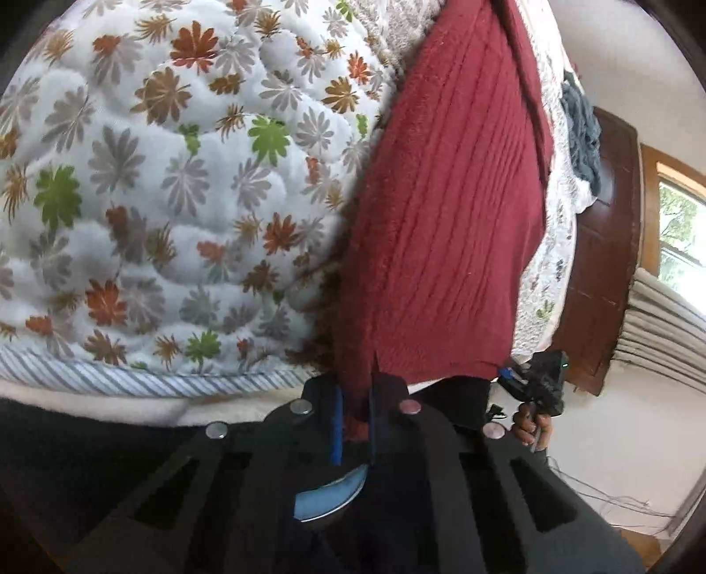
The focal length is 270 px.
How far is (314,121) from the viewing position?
78 mm

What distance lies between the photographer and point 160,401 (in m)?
0.076

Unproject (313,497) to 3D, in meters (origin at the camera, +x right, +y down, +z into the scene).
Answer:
(-0.051, 0.255, 0.258)

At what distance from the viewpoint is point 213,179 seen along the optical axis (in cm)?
6.3

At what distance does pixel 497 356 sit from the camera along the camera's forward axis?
0.363 metres

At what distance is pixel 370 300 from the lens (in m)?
0.116

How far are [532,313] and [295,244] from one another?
90.3 centimetres

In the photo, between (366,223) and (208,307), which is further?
(366,223)

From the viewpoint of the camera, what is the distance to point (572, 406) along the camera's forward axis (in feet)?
3.418

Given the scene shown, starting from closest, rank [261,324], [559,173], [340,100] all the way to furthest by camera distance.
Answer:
[340,100]
[261,324]
[559,173]

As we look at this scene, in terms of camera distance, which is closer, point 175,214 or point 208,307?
point 175,214

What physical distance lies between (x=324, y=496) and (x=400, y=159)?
0.360m

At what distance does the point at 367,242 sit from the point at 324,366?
75 millimetres

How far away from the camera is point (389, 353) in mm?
175

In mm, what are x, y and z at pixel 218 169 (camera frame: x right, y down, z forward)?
(-38, -33, 63)

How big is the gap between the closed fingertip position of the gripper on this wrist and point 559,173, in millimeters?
866

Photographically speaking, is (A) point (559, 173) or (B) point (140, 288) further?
(A) point (559, 173)

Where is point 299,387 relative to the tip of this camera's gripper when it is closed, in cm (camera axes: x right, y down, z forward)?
(-3.0, 1.8, 0.7)

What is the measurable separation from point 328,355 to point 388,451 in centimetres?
7.9

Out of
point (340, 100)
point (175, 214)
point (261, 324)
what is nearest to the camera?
point (175, 214)

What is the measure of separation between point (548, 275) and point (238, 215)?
1007mm

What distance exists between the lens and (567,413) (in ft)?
3.450

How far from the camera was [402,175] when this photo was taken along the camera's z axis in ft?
0.374

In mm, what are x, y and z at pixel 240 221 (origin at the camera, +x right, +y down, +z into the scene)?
(-36, -21, 77)

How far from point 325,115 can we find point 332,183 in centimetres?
2.6

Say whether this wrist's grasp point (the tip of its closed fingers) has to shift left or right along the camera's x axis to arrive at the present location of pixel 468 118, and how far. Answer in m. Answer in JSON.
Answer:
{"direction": "right", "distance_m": 0.076}

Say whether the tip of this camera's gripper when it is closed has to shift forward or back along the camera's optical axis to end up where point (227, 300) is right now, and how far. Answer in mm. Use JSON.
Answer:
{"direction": "back", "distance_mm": 42}
